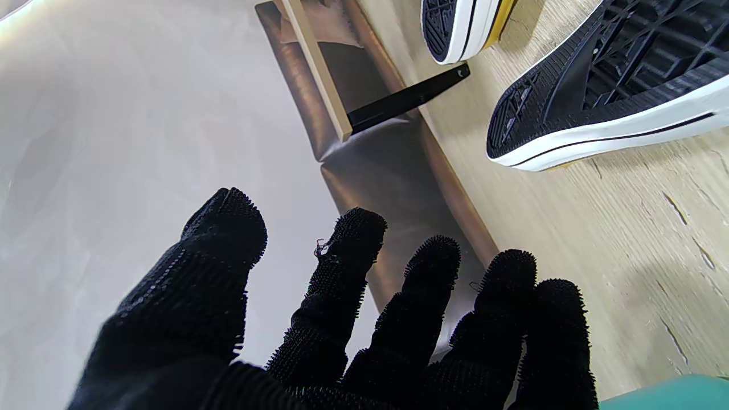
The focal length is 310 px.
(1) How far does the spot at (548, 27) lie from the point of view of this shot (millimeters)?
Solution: 223
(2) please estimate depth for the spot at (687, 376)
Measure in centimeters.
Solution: 20.4
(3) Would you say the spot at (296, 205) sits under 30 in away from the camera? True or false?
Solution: True
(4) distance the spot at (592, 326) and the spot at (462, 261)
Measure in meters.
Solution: 0.206
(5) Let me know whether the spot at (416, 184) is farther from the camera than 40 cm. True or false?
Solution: True
